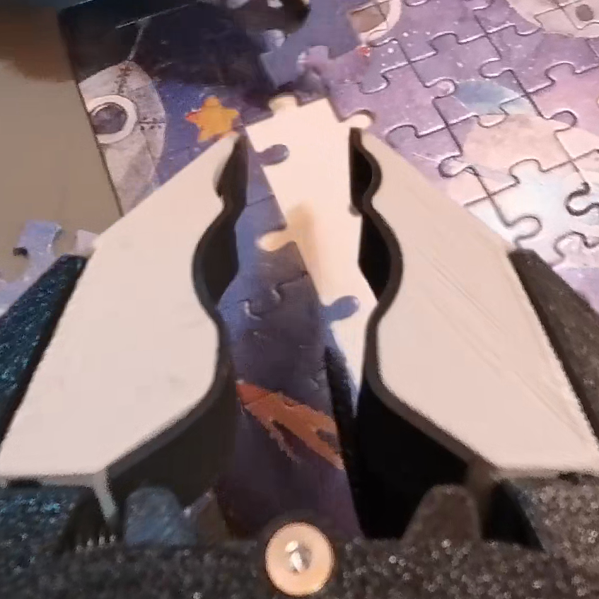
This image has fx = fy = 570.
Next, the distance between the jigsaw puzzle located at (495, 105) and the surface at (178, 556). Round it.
17 cm.
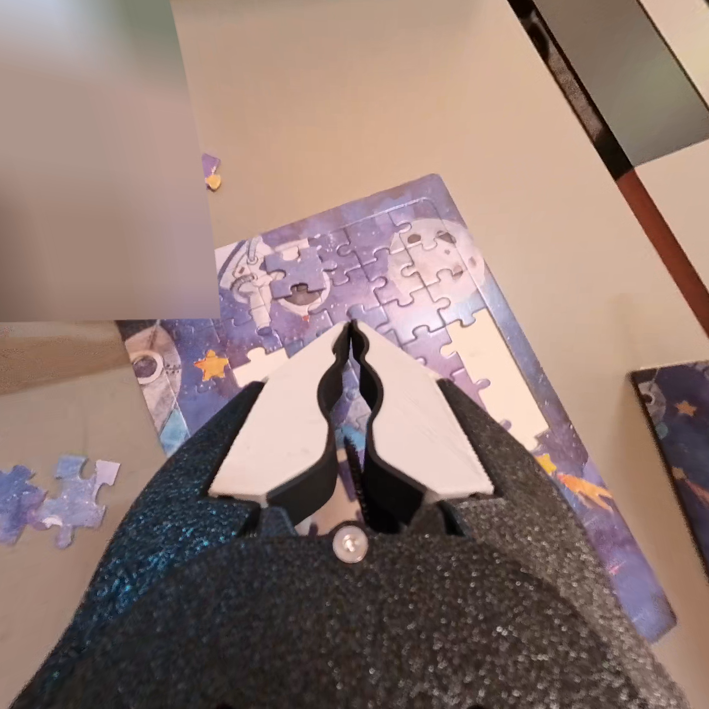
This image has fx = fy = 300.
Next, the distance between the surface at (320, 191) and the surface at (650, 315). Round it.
23 cm.
